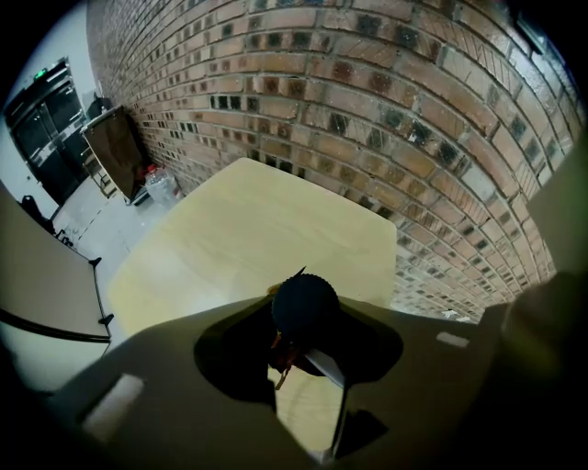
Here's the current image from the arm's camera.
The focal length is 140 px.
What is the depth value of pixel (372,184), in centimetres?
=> 35 cm.
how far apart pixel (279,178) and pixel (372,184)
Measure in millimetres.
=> 283 mm.
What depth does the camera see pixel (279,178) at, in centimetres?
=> 43 cm.
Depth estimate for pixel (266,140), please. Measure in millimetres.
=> 399 mm.
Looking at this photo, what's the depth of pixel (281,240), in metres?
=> 0.31 m.
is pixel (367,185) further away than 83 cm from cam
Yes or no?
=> No.
